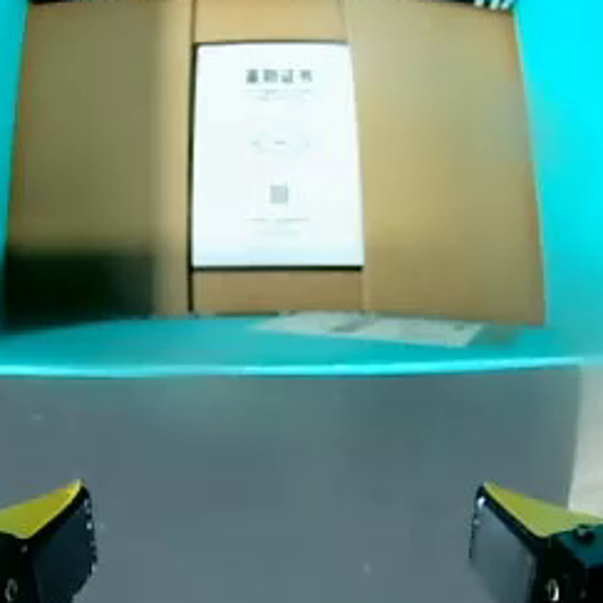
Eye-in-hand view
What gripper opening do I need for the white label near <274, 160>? 11 cm
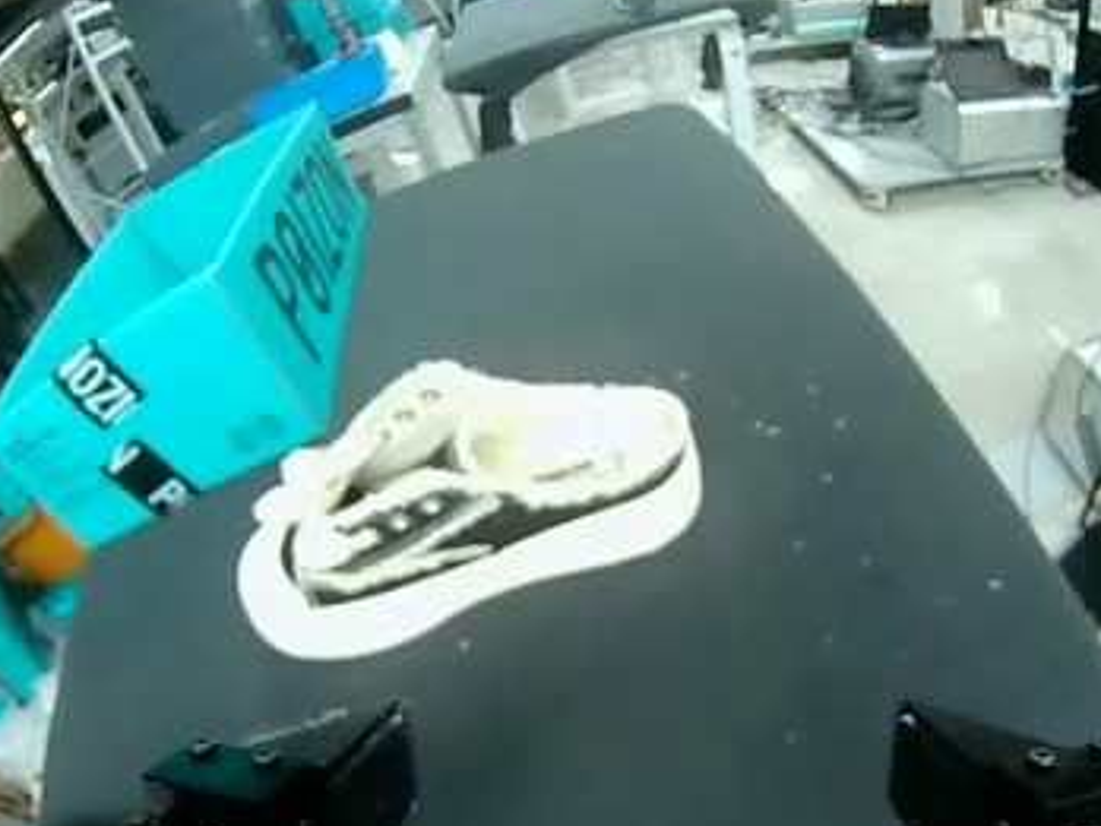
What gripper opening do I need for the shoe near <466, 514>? 12 cm
